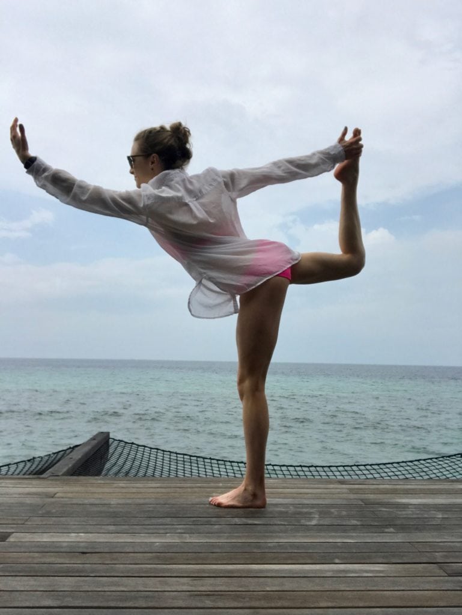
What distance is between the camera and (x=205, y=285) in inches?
80.4

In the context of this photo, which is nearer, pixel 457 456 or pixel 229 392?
pixel 457 456

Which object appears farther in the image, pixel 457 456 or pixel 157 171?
pixel 457 456

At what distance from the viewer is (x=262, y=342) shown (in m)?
1.99

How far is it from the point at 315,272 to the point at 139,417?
13342 mm

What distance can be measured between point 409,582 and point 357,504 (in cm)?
75

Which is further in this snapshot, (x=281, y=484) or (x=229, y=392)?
(x=229, y=392)

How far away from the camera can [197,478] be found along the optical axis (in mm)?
2430

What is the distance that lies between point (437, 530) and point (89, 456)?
6.43 feet

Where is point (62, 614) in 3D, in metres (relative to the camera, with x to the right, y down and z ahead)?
(-0.35, 0.64, 1.10)

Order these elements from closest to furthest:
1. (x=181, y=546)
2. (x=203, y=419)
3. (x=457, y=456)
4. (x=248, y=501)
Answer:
1. (x=181, y=546)
2. (x=248, y=501)
3. (x=457, y=456)
4. (x=203, y=419)

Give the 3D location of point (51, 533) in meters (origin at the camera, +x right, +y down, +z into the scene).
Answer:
(-0.55, 0.69, 1.61)

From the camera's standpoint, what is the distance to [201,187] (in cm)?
197

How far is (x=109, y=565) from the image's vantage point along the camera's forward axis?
4.49 feet

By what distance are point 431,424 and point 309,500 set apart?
13.9m

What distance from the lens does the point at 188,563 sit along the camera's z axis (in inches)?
54.3

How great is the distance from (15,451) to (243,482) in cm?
819

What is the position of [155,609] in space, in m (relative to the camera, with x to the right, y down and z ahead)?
(-0.16, 0.64, 1.13)

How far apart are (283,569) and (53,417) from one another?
1424cm

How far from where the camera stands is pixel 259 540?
5.13ft

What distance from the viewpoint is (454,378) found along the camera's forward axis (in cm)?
5984

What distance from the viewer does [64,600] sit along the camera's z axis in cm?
116

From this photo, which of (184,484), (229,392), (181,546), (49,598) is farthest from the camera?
(229,392)
